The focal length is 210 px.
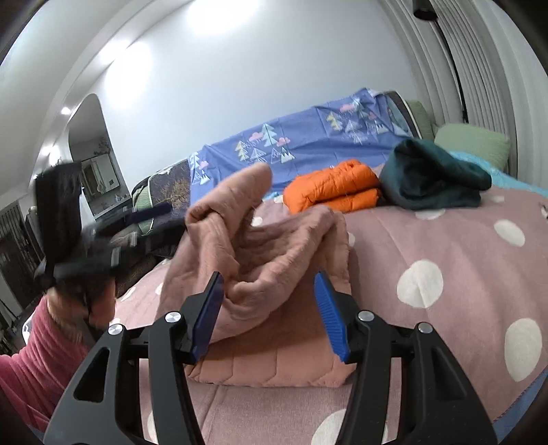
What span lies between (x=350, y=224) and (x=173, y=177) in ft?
4.70

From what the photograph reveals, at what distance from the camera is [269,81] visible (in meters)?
1.22

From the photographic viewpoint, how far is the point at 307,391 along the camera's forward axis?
0.528 ft

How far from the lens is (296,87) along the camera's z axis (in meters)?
1.20

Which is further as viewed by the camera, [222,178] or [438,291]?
[222,178]

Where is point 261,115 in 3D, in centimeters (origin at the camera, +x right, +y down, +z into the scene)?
(-6.7, -74.1, 130.1)

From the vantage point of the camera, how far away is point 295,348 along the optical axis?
185 mm

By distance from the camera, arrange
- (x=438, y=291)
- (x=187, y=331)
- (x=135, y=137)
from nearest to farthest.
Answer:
(x=187, y=331), (x=438, y=291), (x=135, y=137)

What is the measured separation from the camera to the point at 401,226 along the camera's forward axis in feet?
1.07

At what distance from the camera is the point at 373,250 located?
308 mm

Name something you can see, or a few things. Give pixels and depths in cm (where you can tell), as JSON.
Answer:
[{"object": "dark green garment", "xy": [435, 181], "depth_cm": 31.6}, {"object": "bed", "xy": [455, 240]}, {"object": "pink sleeve", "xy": [37, 356]}]

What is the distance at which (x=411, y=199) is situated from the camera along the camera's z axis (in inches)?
13.35

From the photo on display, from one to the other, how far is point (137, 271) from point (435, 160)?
0.88m

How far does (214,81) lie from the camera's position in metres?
1.27

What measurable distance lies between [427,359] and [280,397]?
0.18 metres

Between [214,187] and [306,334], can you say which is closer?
[306,334]

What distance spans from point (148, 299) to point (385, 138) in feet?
4.21

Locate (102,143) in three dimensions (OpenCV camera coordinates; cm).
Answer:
(-326.9, -156.4, 287.5)
